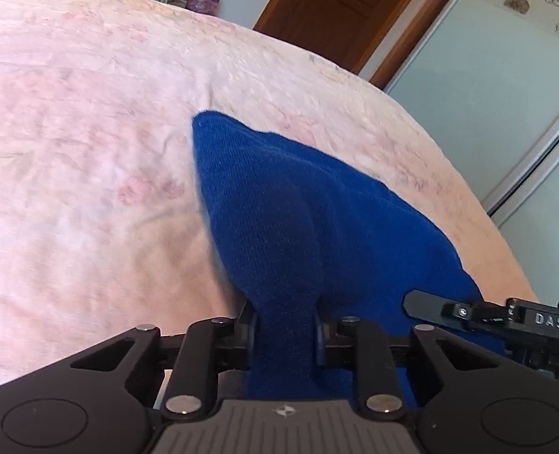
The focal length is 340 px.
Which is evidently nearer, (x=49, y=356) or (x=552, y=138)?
(x=49, y=356)

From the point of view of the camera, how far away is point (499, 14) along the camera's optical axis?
850 mm

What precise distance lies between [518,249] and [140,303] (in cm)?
91.5

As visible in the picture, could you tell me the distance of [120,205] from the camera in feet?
0.61

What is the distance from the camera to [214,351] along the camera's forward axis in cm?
8.5

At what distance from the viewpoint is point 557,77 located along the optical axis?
662 mm

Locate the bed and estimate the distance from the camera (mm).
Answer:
(60,124), 198 mm

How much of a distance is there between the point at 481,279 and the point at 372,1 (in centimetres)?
244.3

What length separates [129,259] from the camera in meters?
0.17

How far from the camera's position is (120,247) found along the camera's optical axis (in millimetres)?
168

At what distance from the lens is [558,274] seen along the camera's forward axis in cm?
62.5

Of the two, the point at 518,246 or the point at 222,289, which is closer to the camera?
the point at 222,289

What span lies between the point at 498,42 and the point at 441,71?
273mm

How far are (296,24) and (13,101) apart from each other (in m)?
2.36

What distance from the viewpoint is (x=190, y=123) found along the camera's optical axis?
279mm

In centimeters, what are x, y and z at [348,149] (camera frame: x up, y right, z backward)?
(9.7, 8.6, -41.3)

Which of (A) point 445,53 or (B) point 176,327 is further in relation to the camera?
(A) point 445,53

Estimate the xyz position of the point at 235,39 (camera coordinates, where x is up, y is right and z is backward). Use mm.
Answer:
(319, -75, -516)
